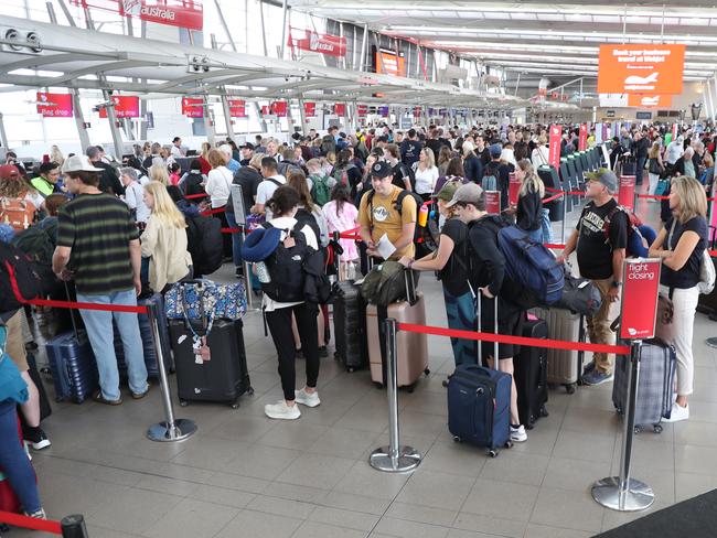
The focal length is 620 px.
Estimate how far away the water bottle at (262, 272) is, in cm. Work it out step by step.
Opposite edges: (258, 262), (266, 283)
True size ~ 16.1 cm
Apparent size = sqrt((266 - 258)**2 + (283 - 262)**2) = 22 px
Distance from the camera = focal length * true size / apparent size = 620 * 16.1 / 22 = 453.7 cm
